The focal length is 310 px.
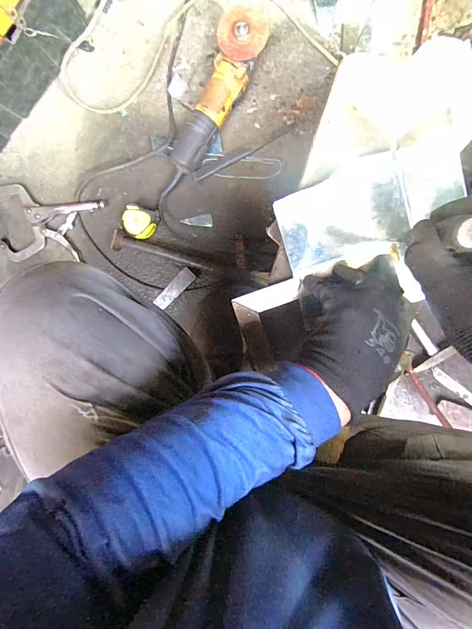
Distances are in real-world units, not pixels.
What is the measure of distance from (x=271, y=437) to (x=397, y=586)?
22.9 cm

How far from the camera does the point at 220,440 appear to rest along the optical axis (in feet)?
0.771

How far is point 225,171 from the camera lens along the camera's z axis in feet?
2.130

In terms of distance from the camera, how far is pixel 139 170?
66.6cm

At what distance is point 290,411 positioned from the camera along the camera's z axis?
25.2 cm

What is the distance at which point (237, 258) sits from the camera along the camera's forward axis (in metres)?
0.669

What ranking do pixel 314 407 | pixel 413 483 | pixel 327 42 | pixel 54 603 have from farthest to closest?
pixel 327 42, pixel 413 483, pixel 314 407, pixel 54 603

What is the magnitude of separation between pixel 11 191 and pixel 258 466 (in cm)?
79.8

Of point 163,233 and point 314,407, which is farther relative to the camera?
point 163,233

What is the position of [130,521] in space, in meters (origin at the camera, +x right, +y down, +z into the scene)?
(-0.065, 0.128, 0.193)

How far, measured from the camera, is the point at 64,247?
27.56 inches

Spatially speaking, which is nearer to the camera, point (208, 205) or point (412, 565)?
point (412, 565)

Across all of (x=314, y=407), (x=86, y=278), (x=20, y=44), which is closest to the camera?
(x=314, y=407)

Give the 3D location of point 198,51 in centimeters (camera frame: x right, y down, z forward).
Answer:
(-7.7, -53.8, 63.5)

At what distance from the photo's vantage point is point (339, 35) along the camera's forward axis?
604 mm

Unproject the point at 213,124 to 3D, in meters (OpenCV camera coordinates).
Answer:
(-0.043, -0.363, 0.593)

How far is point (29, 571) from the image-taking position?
0.542 ft

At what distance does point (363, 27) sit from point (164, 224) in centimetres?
54.4

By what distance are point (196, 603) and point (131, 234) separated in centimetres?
61.0

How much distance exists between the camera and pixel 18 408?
0.860ft

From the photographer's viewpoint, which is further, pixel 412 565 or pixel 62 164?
pixel 62 164

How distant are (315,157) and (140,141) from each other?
46.3cm

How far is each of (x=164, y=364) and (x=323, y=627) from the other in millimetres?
233
